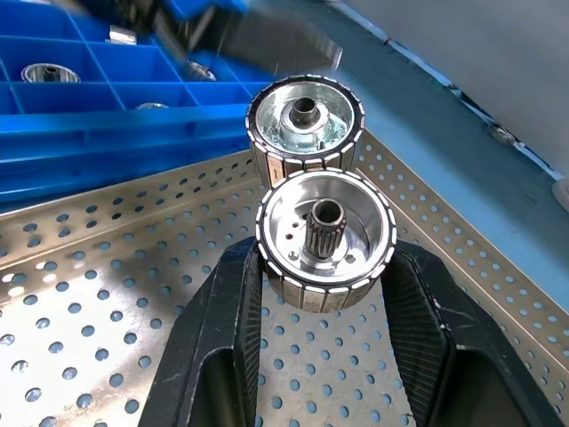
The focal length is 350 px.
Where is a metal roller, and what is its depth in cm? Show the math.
Pixel: (325, 239)
Edge pixels: (319, 170), (334, 310)
Apparent size = √((334 − 319)² + (310 − 170)²) = 141 px
Actual size ≈ 3.7 cm
Depth = focal length × actual size / apparent size = 350 × 3.7 / 141 = 9.2 cm
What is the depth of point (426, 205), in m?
0.337
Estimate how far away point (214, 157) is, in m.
0.265
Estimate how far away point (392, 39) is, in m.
0.694
